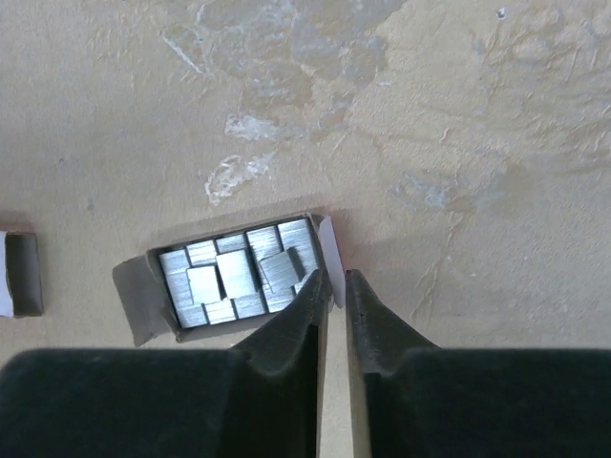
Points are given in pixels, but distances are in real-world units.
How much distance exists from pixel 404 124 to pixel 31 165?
158mm

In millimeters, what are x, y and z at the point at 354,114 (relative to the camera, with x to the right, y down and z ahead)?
(20, -45, 162)

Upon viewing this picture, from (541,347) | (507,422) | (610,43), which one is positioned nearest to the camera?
(507,422)

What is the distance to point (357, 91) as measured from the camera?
0.160 m

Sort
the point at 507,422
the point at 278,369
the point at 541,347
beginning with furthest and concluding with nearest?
1. the point at 541,347
2. the point at 278,369
3. the point at 507,422

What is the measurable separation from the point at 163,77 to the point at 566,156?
162 millimetres

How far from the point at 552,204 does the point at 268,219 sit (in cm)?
11.4

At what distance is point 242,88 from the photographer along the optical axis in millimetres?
167

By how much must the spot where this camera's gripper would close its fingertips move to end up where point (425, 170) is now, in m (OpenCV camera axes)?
(0.036, -0.041, 0.012)

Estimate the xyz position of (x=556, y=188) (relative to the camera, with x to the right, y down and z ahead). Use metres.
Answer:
(0.098, -0.016, 0.154)

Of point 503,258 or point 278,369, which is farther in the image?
point 503,258

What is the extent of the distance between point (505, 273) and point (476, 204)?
0.101 feet

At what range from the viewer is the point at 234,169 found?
0.173 meters

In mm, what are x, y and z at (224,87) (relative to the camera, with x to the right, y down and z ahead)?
(-31, -56, 168)

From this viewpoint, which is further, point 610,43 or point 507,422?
point 610,43

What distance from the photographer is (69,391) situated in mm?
34

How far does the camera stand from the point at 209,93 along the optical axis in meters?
0.170

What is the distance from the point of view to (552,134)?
0.497ft

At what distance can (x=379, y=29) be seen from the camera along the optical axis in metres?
0.156

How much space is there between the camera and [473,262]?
0.163 m

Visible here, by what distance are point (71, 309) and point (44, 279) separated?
1.8 centimetres

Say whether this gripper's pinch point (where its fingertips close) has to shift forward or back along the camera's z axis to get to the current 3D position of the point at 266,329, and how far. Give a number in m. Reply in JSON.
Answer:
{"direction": "back", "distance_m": 0.056}

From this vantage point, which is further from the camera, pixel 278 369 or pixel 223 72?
pixel 223 72

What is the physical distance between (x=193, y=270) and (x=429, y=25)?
0.131 m

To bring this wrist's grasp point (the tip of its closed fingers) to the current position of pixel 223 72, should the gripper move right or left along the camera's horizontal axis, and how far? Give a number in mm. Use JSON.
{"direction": "left", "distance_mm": 43}

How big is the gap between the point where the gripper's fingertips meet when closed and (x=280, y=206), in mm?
41

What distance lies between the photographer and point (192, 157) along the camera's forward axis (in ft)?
0.573
